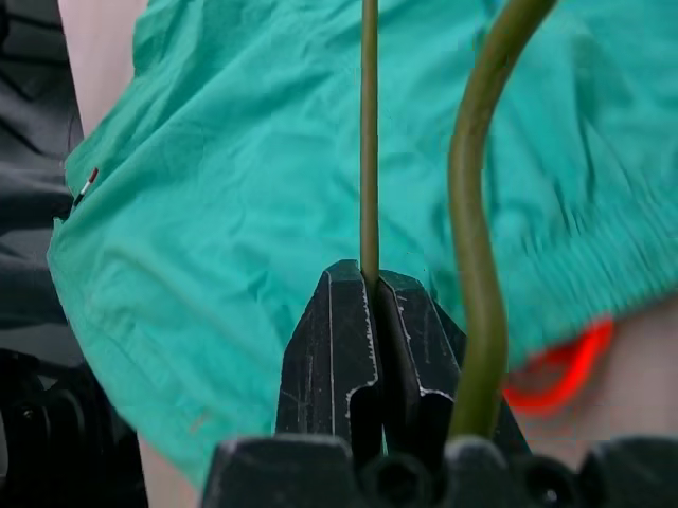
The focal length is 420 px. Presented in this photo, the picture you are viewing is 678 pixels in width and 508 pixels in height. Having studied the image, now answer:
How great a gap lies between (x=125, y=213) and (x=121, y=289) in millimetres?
55

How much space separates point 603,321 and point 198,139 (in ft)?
0.745

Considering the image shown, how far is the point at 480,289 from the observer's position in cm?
5.5

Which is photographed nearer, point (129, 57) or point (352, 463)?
point (352, 463)

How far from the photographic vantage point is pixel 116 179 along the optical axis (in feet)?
0.932

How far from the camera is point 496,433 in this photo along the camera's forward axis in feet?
0.181

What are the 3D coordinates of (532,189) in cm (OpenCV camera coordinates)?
(6.3, -2.0, 13.3)

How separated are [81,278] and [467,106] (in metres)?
0.304

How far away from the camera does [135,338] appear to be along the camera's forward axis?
9.14 inches

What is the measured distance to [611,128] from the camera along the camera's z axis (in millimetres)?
127

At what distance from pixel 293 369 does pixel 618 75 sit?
0.446ft

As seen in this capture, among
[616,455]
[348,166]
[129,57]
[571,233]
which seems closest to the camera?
[616,455]

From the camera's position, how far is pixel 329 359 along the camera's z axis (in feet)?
0.206

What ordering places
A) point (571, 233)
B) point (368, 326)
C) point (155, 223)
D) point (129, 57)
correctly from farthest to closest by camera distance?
point (129, 57)
point (155, 223)
point (571, 233)
point (368, 326)

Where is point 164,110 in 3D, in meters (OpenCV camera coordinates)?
(-0.115, -0.095, 0.278)

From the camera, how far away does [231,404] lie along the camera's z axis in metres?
0.181

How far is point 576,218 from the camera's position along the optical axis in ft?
0.410

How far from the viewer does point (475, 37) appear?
0.159 metres

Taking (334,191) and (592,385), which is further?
(334,191)

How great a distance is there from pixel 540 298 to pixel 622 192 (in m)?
0.039

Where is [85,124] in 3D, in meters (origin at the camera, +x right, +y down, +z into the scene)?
(-0.222, -0.114, 0.366)

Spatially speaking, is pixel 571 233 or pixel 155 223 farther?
pixel 155 223

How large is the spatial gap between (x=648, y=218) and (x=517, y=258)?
0.036 meters
